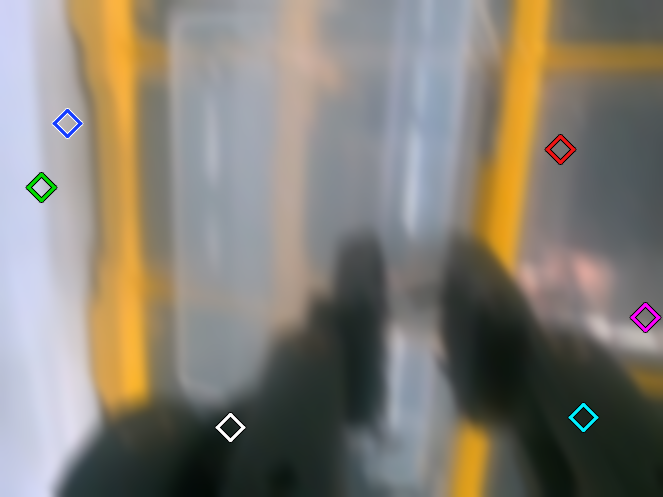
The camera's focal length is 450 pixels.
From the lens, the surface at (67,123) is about 23.2 cm away.
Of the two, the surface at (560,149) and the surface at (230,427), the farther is the surface at (560,149).
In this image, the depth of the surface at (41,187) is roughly 22.5 cm.
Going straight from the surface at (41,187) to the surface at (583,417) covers 24.6 cm.
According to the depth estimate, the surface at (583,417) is 5.4 cm from the camera.
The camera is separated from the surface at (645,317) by 18.0 cm.
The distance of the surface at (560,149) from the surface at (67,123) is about 23.1 cm.
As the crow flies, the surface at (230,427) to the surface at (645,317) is 18.7 cm.
